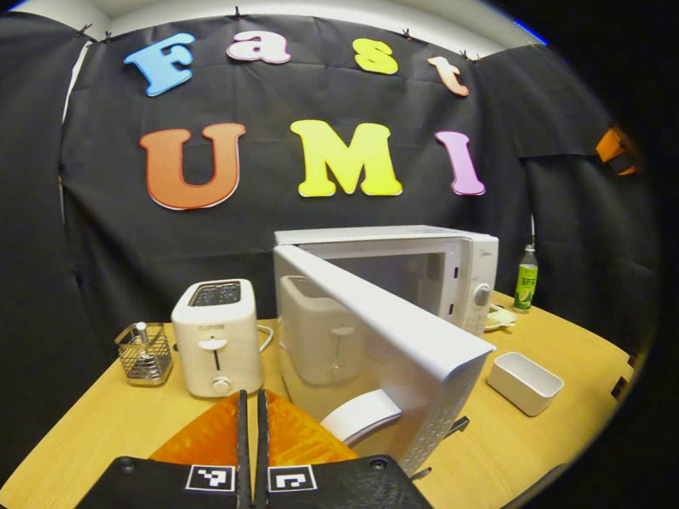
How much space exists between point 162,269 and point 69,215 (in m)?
0.352

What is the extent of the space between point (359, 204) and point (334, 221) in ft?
0.335

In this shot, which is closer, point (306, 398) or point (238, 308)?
point (306, 398)

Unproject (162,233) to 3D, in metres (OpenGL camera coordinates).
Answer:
(-0.461, 0.075, -0.615)

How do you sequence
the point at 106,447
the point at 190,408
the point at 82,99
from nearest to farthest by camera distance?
the point at 106,447
the point at 190,408
the point at 82,99

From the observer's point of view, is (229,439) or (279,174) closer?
(229,439)

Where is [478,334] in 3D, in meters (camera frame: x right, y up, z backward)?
(0.291, -0.166, -0.481)

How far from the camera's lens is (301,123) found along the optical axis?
752 mm

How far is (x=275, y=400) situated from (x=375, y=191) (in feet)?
2.642

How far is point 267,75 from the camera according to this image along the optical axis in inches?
27.49

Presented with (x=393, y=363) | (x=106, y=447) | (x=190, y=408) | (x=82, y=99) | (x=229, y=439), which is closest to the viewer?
(x=229, y=439)

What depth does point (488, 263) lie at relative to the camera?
446 mm

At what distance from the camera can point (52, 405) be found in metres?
0.293

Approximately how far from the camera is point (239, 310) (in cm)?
33.1

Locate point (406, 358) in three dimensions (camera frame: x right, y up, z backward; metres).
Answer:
(0.032, -0.050, -0.112)

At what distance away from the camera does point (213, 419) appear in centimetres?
9.0

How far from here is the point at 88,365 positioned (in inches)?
18.78

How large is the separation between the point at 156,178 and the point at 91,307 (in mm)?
477

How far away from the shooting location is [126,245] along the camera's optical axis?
57.0 centimetres

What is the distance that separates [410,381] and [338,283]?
105 mm

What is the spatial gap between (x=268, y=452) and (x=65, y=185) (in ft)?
2.882

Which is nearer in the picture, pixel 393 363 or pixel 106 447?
pixel 393 363

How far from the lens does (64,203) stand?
46.2cm
